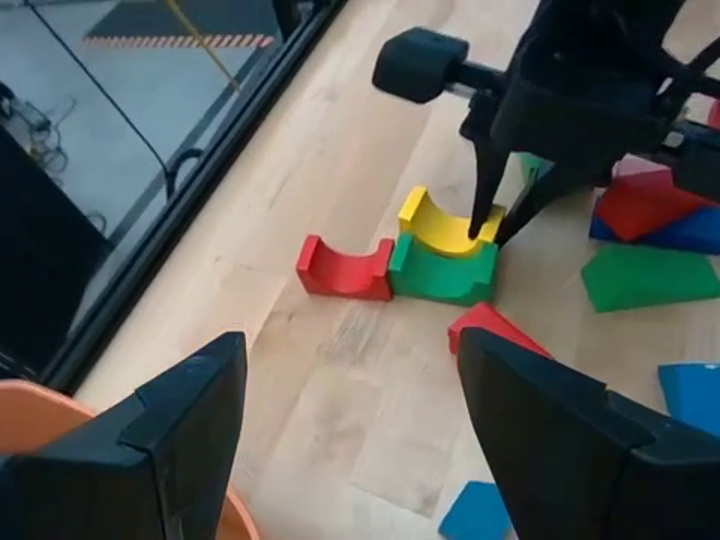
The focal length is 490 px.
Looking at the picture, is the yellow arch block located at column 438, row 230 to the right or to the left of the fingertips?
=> right
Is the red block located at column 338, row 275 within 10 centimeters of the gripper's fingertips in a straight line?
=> no
